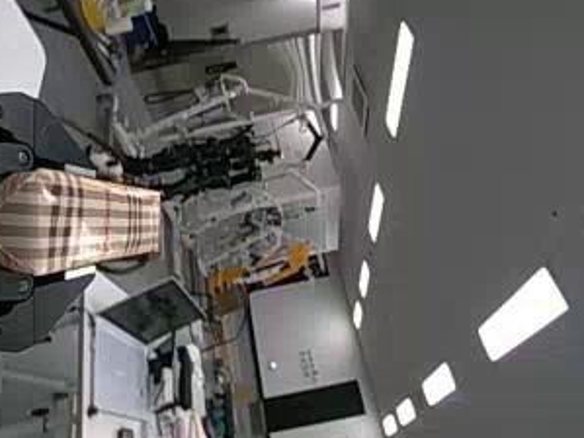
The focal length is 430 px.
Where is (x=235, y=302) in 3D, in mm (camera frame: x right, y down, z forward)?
(-630, 913, 4638)

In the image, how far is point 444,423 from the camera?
5.038 meters

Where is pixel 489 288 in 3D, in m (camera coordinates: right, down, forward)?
(1.494, 0.528, 3.312)

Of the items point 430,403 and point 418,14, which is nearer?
point 418,14

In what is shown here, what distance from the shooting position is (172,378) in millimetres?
1357

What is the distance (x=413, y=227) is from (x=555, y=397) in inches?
91.25

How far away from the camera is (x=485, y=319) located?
3468mm

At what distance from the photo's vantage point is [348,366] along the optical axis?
32.396 ft

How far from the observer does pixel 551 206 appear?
7.855 feet

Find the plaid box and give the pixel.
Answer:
(108, 221)

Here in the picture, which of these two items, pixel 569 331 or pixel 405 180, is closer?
pixel 569 331

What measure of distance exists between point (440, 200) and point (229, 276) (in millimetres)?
3777

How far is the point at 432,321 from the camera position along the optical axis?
4.779 meters

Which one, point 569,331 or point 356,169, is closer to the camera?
point 569,331

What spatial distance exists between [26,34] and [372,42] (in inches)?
179.45

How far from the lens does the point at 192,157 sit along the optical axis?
320.6 cm

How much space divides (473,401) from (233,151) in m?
3.193

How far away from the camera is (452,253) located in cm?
387.7
